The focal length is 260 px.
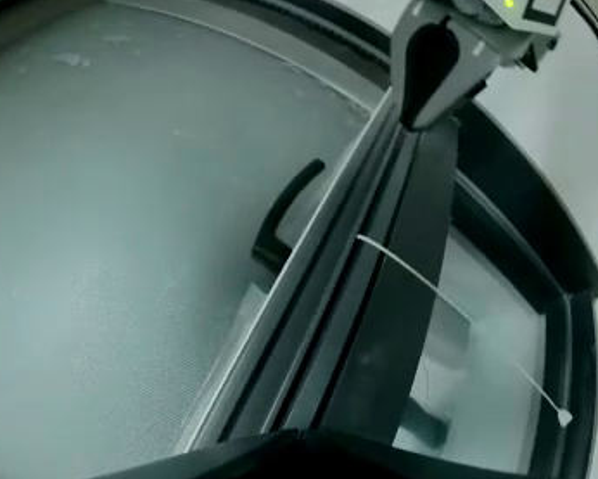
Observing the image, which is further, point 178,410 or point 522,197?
point 522,197

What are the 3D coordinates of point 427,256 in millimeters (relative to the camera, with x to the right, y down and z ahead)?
(137, 14, 265)

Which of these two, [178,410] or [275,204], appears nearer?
[178,410]

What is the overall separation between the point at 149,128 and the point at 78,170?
10.7cm

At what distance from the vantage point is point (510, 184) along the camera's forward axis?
60.2 cm

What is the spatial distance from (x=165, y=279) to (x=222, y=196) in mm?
120

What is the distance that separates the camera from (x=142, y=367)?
0.643ft

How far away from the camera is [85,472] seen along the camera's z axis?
0.13 m

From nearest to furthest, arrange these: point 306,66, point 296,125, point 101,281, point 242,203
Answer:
point 101,281 → point 242,203 → point 296,125 → point 306,66

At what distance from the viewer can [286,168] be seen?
36.4cm

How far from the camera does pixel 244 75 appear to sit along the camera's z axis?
1.481ft

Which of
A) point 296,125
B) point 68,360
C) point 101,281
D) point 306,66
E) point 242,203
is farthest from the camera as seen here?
point 306,66

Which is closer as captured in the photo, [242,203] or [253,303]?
[253,303]

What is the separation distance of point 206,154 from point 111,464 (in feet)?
1.18

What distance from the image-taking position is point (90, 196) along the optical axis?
0.852ft

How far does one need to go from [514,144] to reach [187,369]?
80.2cm

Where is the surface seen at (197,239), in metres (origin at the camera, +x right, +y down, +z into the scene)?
(-0.108, -0.003, 0.275)

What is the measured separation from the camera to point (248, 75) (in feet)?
1.49

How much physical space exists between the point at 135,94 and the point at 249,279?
345 mm

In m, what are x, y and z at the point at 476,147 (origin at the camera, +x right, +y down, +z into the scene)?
(0.427, -0.244, 0.586)

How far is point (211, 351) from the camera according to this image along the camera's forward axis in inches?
8.75

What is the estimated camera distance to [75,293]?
207 millimetres

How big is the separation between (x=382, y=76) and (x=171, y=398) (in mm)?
662
